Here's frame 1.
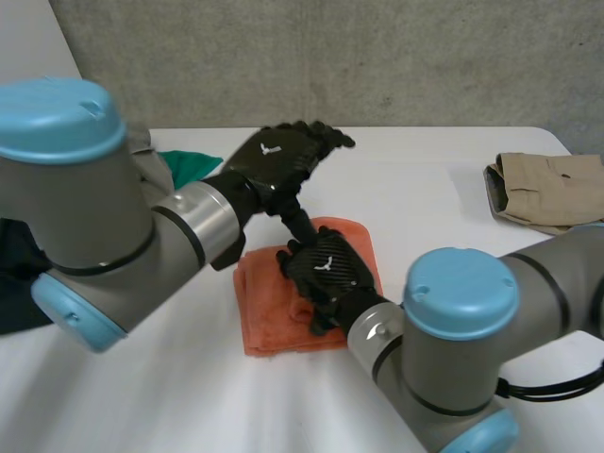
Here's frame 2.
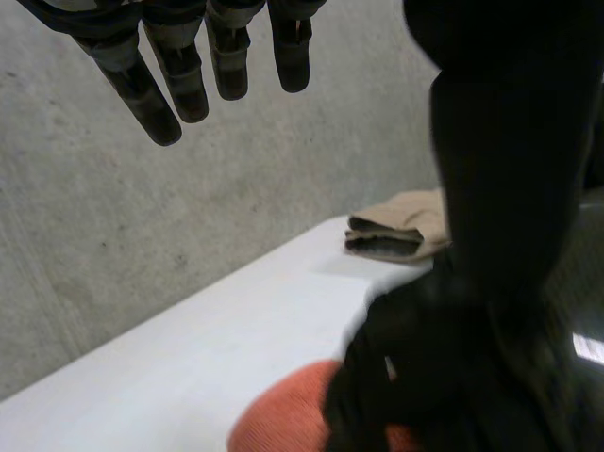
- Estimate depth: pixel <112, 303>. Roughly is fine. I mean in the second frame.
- Roughly 24 in.
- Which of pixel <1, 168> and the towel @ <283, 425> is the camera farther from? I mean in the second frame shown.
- Pixel <1, 168>, by depth.
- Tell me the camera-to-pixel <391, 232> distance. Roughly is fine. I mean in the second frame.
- Maybe 22 in.
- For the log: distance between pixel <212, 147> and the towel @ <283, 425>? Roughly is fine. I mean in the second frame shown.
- Roughly 23 in in a straight line.
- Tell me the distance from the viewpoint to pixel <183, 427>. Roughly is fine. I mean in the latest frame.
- 14 in.
